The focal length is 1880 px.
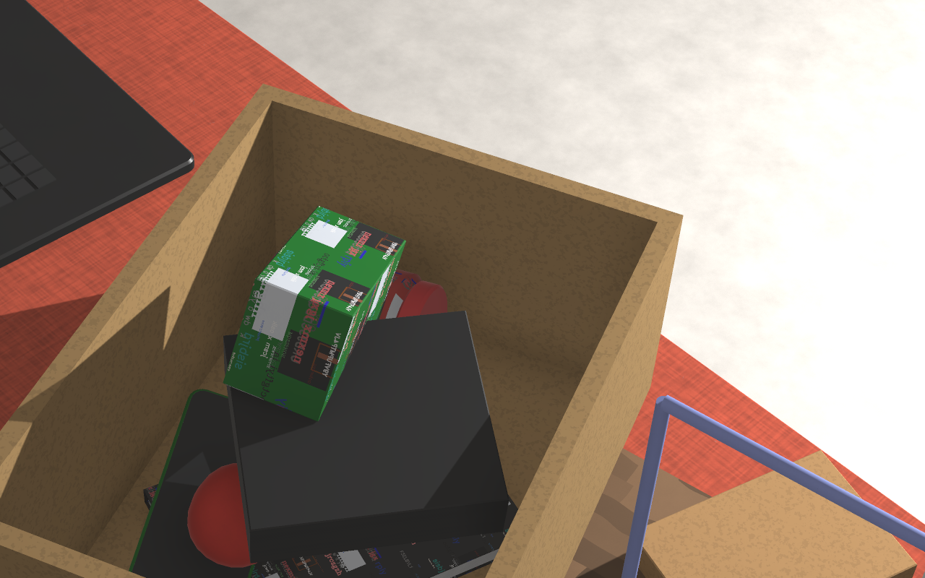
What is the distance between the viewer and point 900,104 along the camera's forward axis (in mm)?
2612

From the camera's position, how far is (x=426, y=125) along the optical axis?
253.2 cm

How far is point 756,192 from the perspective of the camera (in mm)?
2474

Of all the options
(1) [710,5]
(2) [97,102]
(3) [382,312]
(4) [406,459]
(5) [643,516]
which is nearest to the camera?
(5) [643,516]

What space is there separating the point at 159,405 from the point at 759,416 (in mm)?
415

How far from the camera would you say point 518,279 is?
4.243 ft

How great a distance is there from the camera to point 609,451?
4.043 ft

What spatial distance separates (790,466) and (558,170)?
171.4 centimetres

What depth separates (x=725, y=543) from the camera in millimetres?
1214

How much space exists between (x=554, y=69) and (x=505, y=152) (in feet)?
0.620

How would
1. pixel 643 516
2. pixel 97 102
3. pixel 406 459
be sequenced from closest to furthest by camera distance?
pixel 643 516
pixel 406 459
pixel 97 102

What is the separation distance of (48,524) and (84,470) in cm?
4.3

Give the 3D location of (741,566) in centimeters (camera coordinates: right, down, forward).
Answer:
(17.8, 17.7, 120.2)

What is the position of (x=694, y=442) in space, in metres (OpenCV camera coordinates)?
(0.161, 0.106, 1.302)

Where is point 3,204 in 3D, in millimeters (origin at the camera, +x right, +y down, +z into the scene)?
(-343, -63, 1409)

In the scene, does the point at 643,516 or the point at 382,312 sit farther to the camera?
the point at 382,312

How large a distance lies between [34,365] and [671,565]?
465 mm

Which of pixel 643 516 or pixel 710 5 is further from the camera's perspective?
pixel 710 5

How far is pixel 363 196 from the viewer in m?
1.296

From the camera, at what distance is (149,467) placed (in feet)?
4.132

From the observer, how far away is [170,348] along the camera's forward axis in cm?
123.4

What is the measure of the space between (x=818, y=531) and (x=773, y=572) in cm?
4.7

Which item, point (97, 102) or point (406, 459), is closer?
point (406, 459)
